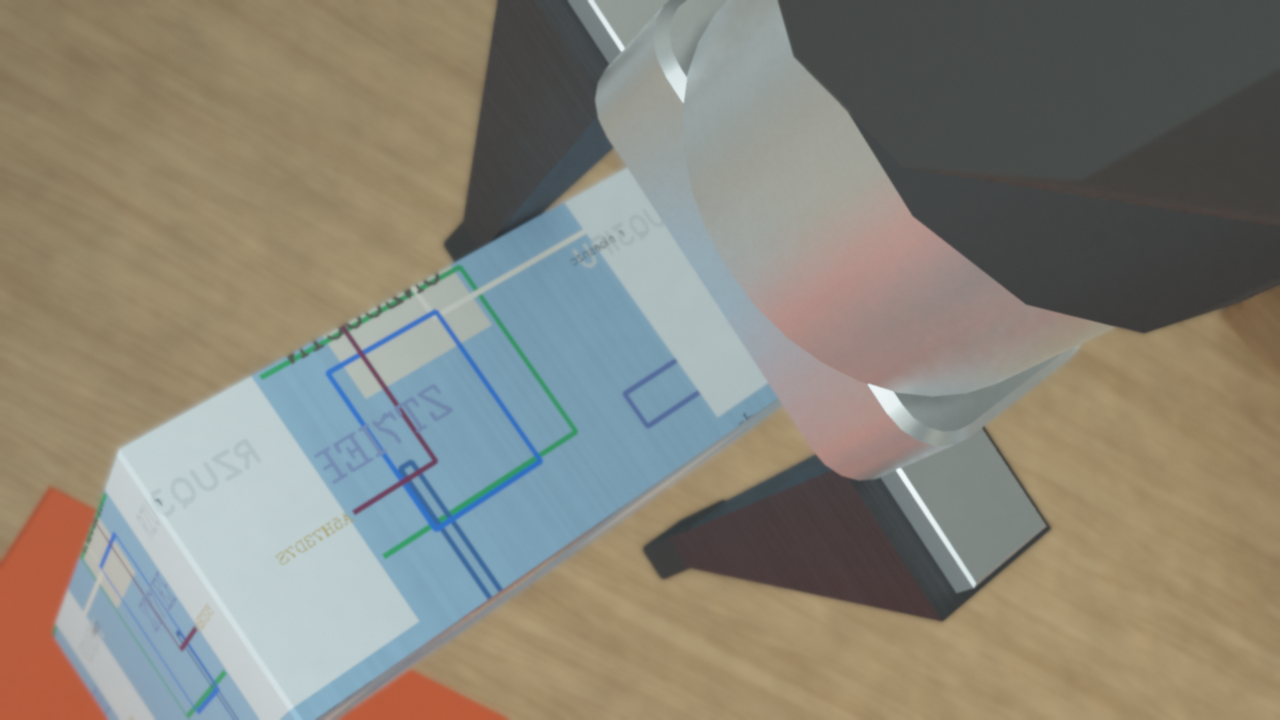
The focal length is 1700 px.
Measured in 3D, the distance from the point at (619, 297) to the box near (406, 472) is 6.2 cm.
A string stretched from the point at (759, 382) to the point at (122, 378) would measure 140.1 cm.
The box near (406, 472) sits 32.7 cm from the camera.
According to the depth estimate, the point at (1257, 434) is 241.3 cm from the camera.
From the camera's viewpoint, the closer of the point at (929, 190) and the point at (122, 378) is the point at (929, 190).
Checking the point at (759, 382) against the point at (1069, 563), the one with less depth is the point at (759, 382).
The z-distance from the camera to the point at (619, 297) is 35.9 cm.
